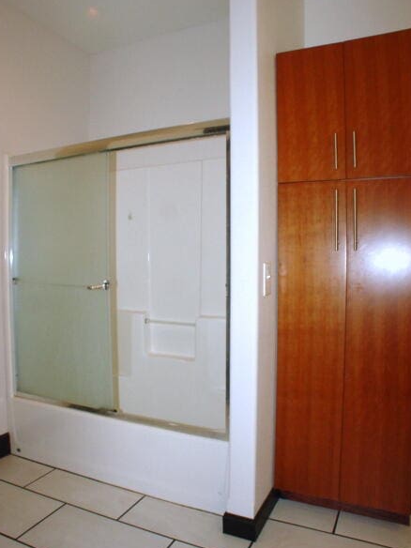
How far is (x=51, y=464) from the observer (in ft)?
7.37

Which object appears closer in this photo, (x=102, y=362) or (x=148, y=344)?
(x=102, y=362)

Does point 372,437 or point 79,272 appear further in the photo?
point 79,272

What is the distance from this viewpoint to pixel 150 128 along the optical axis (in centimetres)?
287

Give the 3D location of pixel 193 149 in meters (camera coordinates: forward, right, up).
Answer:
(2.77, -0.08, 0.83)

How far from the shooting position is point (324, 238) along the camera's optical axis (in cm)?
181

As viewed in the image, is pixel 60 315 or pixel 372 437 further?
pixel 60 315

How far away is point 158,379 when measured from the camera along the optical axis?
2805 millimetres

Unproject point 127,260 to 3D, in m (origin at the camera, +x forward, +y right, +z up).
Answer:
(3.05, -0.58, 0.10)

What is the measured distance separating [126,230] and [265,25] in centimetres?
173

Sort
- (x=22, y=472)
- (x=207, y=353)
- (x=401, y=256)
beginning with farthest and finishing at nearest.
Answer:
1. (x=207, y=353)
2. (x=22, y=472)
3. (x=401, y=256)

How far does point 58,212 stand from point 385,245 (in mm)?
1737

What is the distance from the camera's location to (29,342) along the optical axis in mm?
2432

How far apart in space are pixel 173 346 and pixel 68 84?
1.98 m

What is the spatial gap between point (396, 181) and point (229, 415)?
1187 mm

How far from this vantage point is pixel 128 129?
9.67ft

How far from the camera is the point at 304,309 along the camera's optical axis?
1.85 m

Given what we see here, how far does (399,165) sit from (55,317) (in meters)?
1.93

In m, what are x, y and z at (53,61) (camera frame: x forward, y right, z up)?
(2.76, -1.01, 1.42)

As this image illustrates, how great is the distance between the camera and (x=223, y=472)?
1771 mm

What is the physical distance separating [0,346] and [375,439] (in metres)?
2.03

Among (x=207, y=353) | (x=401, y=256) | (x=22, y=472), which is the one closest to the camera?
(x=401, y=256)

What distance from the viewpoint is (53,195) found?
2.38m
